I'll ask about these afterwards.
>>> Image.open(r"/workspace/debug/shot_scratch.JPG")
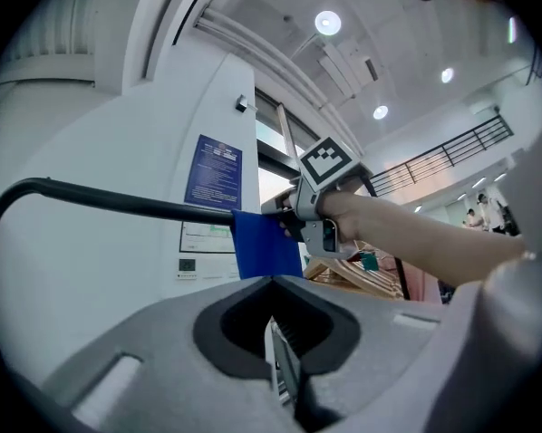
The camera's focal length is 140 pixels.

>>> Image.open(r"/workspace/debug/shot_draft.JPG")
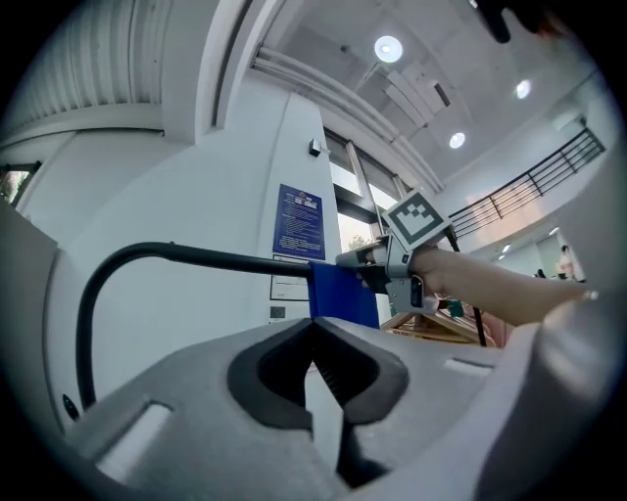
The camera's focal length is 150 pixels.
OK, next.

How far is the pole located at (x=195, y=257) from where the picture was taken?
16.6 centimeters
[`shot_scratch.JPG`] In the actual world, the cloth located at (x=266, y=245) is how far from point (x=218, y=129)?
91.5 centimeters
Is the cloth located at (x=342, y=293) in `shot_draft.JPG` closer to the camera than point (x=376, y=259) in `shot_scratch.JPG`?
yes
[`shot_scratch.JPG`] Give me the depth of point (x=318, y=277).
58.1 centimeters
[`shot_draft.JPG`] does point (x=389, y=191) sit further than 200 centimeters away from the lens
yes
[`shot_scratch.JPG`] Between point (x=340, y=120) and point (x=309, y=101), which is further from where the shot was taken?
point (x=340, y=120)
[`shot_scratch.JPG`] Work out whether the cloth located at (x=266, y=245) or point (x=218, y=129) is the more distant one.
point (x=218, y=129)
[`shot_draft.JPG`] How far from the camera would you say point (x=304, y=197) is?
91.7 centimeters
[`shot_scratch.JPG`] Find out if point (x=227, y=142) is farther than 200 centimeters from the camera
no
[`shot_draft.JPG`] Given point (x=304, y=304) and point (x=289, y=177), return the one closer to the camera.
point (x=304, y=304)
